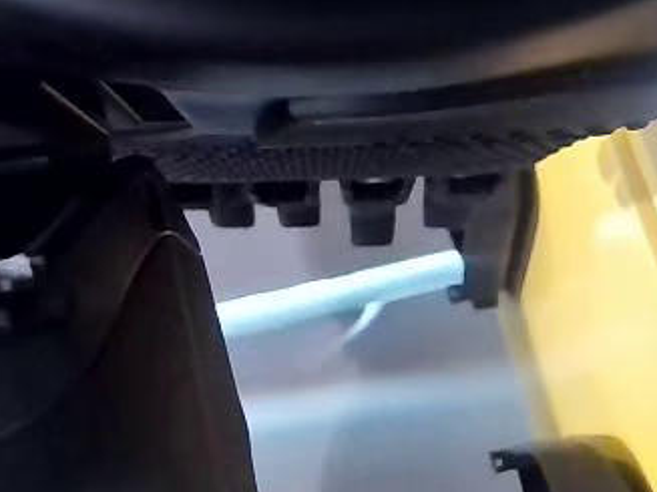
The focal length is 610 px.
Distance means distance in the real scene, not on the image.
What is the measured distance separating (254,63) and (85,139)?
0.83 inches

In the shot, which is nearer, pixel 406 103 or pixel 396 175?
pixel 406 103

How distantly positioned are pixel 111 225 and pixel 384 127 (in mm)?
31

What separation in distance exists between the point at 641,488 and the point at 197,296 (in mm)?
253

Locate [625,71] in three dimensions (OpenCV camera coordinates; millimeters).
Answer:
(26, -16, 59)

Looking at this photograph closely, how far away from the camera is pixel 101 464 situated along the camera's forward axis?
0.06 metres

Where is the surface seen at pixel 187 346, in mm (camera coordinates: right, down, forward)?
(-17, 12, 72)

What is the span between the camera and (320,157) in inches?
3.14

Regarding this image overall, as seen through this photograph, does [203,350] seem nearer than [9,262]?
No

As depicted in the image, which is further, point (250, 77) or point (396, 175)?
point (396, 175)

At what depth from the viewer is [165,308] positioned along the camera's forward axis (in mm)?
68

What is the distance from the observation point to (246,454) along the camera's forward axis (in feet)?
0.28

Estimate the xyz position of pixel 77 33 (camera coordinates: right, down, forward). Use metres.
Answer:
(-0.021, -0.018, 0.051)

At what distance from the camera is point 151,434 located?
62 mm

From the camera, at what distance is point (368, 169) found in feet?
0.27

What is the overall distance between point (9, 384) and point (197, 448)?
2.6cm

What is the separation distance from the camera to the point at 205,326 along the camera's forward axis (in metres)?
0.08

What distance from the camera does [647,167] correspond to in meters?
0.18

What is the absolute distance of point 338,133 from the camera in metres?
0.07

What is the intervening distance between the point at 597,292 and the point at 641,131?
0.290 feet

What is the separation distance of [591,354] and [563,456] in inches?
1.86
